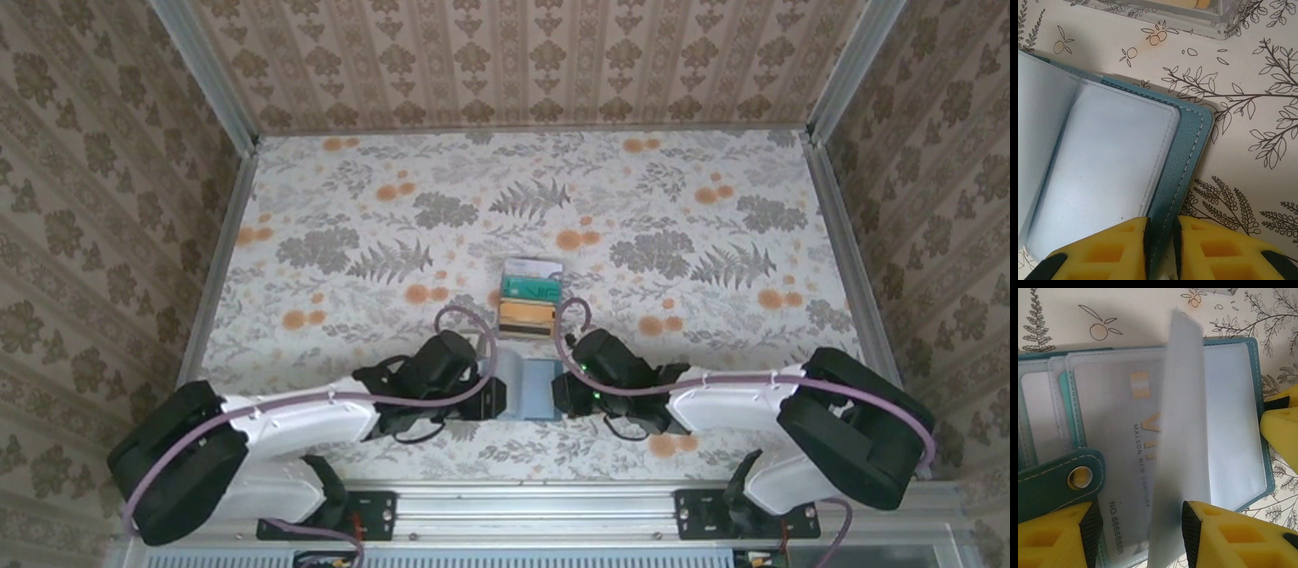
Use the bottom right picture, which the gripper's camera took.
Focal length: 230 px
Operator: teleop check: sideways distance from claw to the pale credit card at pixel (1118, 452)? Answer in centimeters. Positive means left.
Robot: 1.0
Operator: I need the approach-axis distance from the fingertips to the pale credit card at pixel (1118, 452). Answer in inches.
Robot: 0.7
